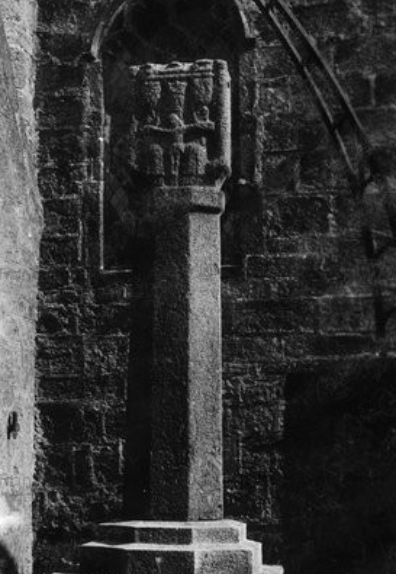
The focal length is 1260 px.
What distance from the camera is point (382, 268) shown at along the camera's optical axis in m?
8.29

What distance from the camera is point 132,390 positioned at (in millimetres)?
5019

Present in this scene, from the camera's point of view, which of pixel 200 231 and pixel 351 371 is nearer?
pixel 200 231

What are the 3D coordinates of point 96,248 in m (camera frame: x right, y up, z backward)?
(-0.69, 0.26, -8.61)

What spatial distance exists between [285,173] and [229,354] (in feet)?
4.26

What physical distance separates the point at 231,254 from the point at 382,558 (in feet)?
7.21

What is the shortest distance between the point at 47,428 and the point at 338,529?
2.02m

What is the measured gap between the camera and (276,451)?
8.07 m

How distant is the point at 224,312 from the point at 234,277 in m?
0.24

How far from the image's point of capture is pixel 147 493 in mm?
4880

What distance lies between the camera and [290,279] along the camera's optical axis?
27.4 feet

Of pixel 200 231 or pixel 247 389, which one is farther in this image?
pixel 247 389

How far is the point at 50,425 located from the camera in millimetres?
8391

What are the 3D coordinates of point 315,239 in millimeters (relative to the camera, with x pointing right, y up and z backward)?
(779, 313, -8399)

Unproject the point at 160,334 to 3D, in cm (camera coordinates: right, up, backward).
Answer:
(-15, -19, -497)

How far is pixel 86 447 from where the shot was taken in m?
8.34

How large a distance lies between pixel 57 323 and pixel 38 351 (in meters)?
0.22

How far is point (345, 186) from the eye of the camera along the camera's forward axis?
843 cm

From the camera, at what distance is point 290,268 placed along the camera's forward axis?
8.38 m

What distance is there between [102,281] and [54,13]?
1.97 meters
